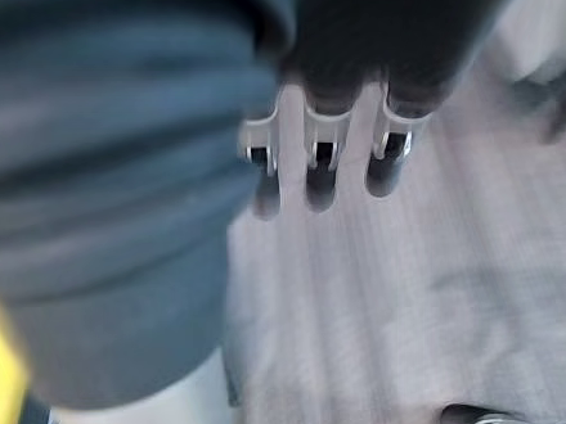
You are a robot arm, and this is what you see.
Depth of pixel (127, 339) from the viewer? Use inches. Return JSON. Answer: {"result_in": 2.2}
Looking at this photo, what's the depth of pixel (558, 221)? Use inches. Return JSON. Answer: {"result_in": 21.0}
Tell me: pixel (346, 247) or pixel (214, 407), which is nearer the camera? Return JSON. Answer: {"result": "pixel (214, 407)"}
